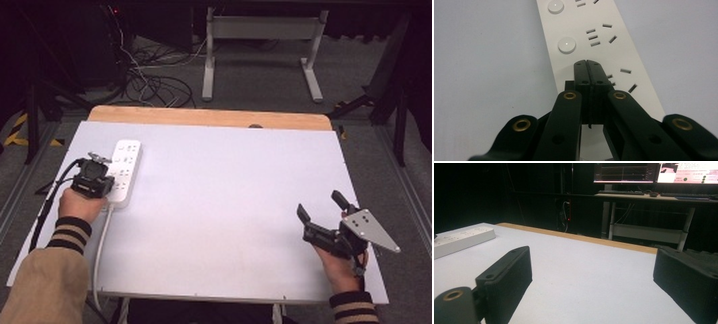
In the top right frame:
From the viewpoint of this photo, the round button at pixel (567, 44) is 128 mm away.
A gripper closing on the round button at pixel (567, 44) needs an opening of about 15 mm.
